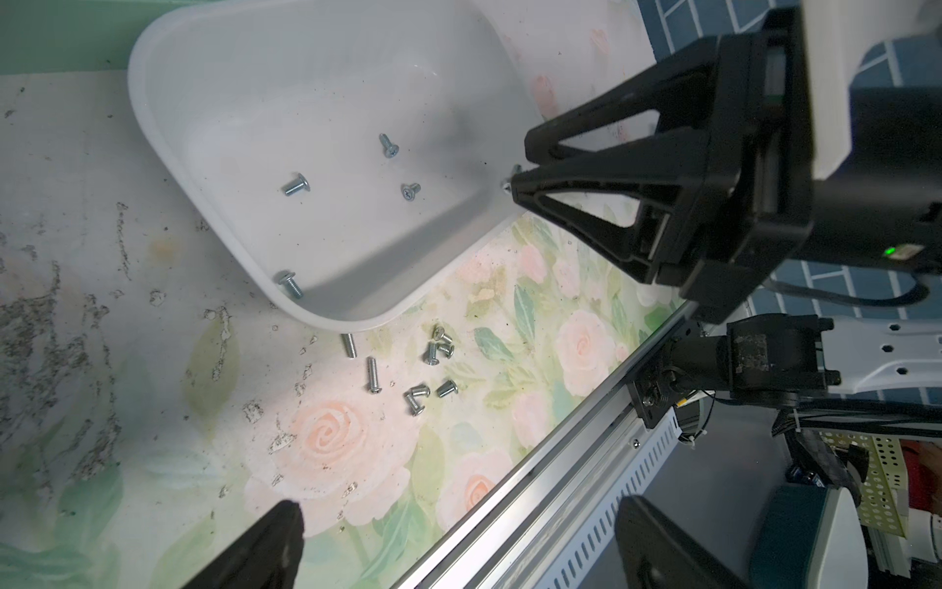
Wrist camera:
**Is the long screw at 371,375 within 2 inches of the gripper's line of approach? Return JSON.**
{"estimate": false}

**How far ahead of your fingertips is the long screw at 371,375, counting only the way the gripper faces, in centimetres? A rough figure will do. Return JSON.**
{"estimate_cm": 13}

